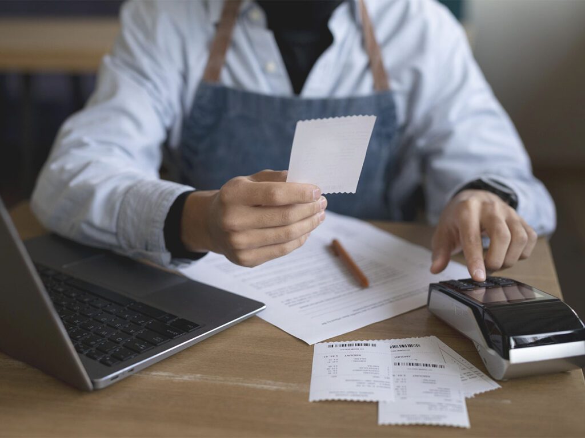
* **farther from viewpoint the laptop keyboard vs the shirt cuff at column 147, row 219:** the shirt cuff
